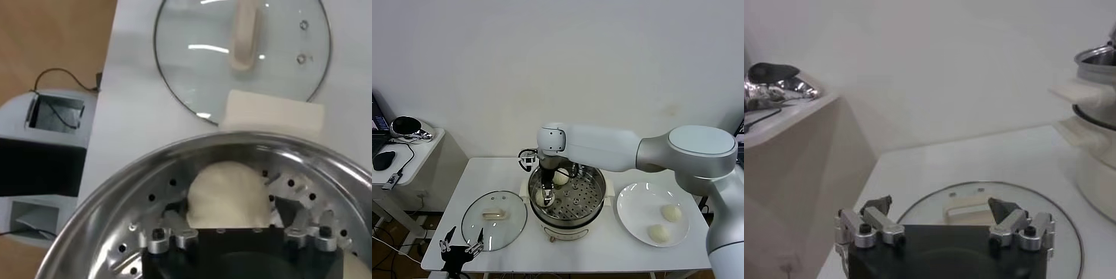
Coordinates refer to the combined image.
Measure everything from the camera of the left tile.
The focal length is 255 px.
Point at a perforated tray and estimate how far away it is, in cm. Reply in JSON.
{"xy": [128, 230], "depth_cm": 24.4}
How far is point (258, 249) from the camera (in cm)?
14.7
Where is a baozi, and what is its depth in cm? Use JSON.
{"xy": [227, 194], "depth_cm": 22.8}
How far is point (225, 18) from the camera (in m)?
0.403
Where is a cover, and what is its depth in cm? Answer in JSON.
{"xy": [243, 53], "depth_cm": 36.0}
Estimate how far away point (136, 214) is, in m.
0.247
